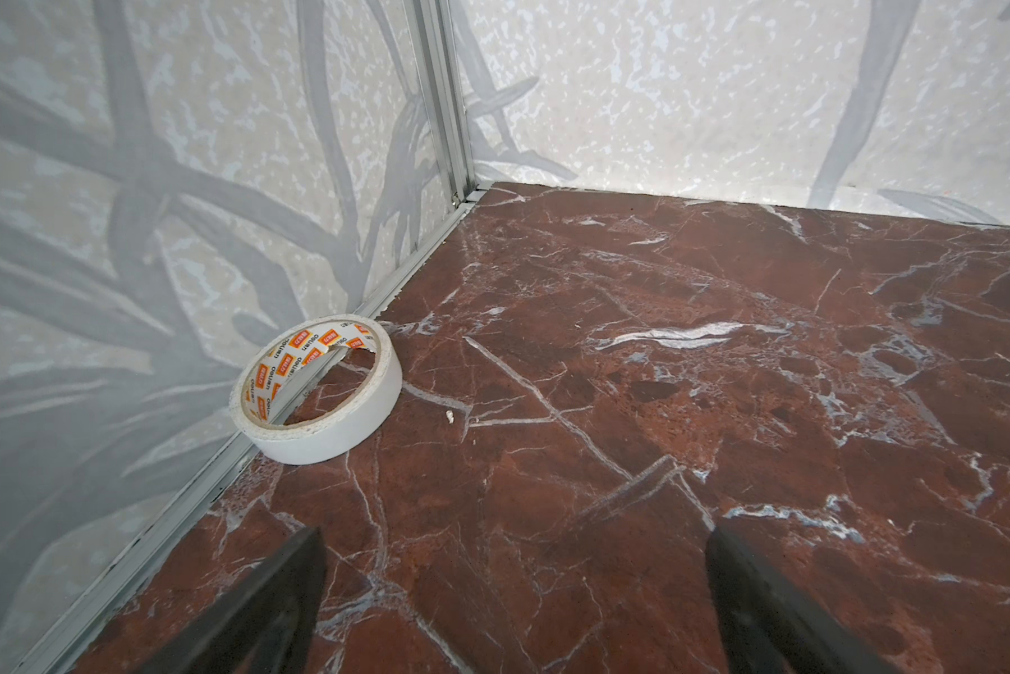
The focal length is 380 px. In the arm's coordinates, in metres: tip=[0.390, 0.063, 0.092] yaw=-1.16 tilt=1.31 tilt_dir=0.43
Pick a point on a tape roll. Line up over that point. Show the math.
Tape roll: at (302, 443)
Spot straight below the gripper: (535, 640)
Error right in the image ~ -0.121 m
Error up in the image ~ 0.081 m
Image right, in the arm's axes = (cos(yaw), sin(yaw)) = (cos(-1.16), sin(-1.16)) = (0.399, -0.917)
Image up, in the arm's axes = (-sin(yaw), cos(yaw)) = (0.917, 0.399)
Move = error right * image right + error up * image up = -0.121 * (0.399, -0.917) + 0.081 * (0.917, 0.399) = (0.026, 0.143) m
Target = tip + move = (0.390, 0.063) + (0.026, 0.143) = (0.416, 0.206) m
Distance to move = sqrt(0.026**2 + 0.143**2) = 0.145 m
Lined up before moving (within 0.02 m)? 0.145 >= 0.02, so no
